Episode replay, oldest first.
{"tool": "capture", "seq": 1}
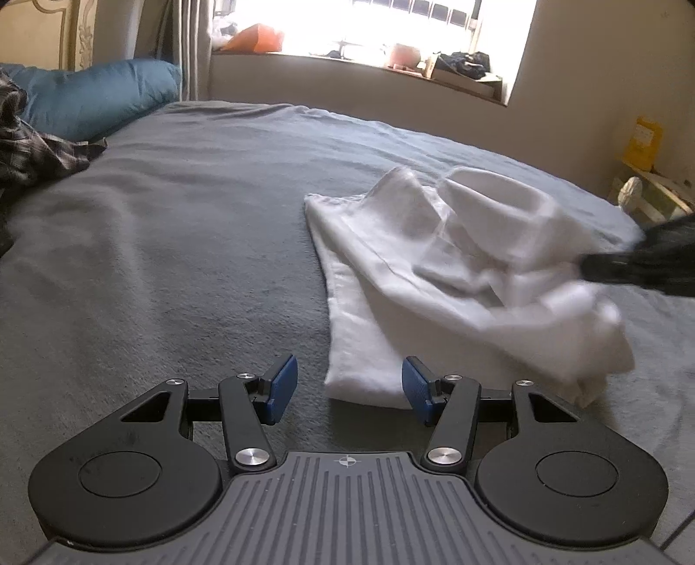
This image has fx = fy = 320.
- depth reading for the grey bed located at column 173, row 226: 10 inches
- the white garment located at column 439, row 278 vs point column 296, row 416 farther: the white garment located at column 439, row 278
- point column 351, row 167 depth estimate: 17 inches
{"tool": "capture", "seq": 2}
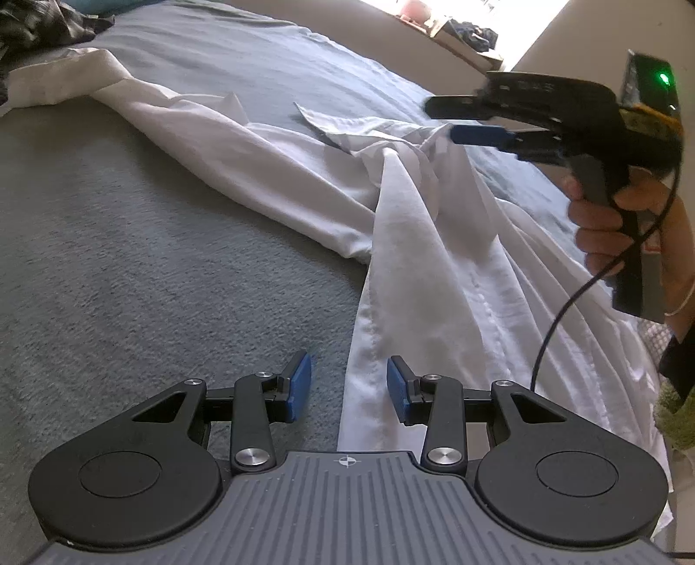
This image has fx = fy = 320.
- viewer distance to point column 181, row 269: 6 inches
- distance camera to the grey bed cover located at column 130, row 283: 5 inches
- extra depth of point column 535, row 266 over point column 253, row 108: 2 inches
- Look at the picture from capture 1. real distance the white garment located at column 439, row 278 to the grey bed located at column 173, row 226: 9 inches
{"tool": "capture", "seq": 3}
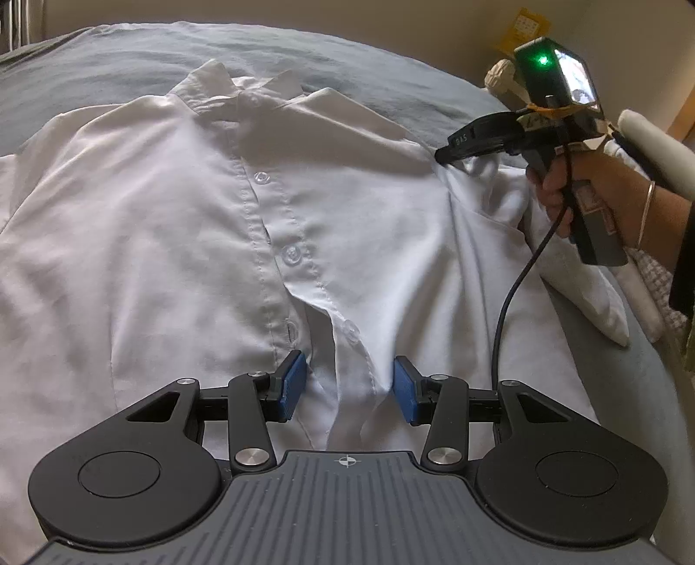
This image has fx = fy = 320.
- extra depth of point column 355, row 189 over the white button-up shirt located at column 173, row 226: 3 inches
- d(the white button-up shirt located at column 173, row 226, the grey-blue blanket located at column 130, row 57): 15 inches
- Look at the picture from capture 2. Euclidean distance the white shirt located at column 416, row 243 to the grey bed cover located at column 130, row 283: 6 inches
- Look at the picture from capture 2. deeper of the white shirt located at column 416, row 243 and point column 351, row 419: the white shirt located at column 416, row 243
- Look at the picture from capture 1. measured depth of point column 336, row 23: 59 inches
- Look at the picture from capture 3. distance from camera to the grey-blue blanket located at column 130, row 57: 12 inches
